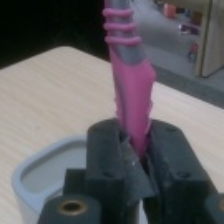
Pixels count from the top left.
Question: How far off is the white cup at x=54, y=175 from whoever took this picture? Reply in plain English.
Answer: The white cup at x=54, y=175 has a depth from the camera of 26.5 cm.

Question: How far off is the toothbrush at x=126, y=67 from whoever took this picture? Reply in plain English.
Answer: The toothbrush at x=126, y=67 has a depth from the camera of 10.2 cm.

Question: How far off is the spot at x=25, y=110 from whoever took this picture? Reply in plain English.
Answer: The spot at x=25, y=110 has a depth from the camera of 51.3 cm.

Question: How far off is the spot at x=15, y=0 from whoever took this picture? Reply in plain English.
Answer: The spot at x=15, y=0 has a depth from the camera of 112.1 cm.

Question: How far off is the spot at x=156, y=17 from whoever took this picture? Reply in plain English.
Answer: The spot at x=156, y=17 has a depth from the camera of 259.6 cm.

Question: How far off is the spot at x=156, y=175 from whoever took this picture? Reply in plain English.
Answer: The spot at x=156, y=175 has a depth from the camera of 8.6 cm.

